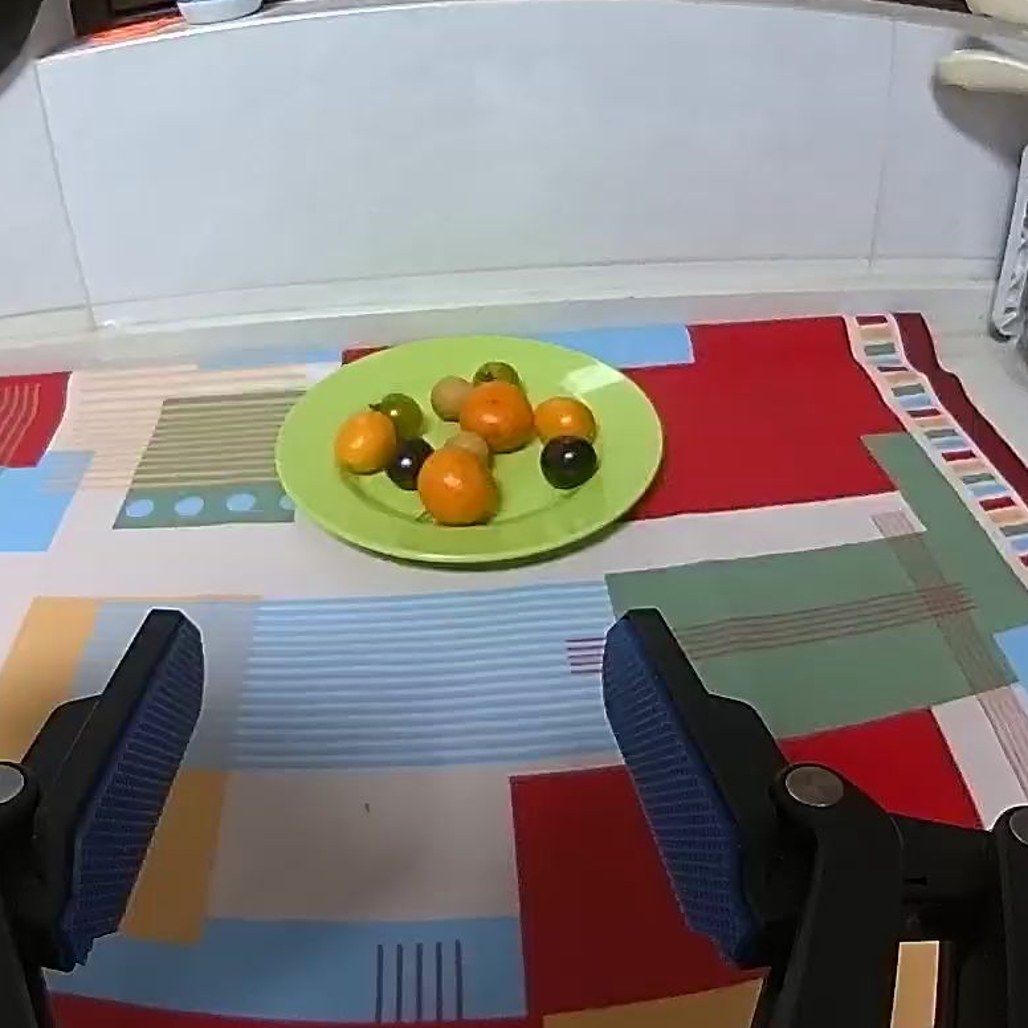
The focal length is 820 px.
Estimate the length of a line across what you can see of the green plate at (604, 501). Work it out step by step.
Physical size ≈ 22.0 cm
Edges: (273, 451), (665, 451)
Apparent size = 665 − 273 = 392 px
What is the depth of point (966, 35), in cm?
44.1
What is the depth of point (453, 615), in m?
0.371
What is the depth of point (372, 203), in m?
0.530
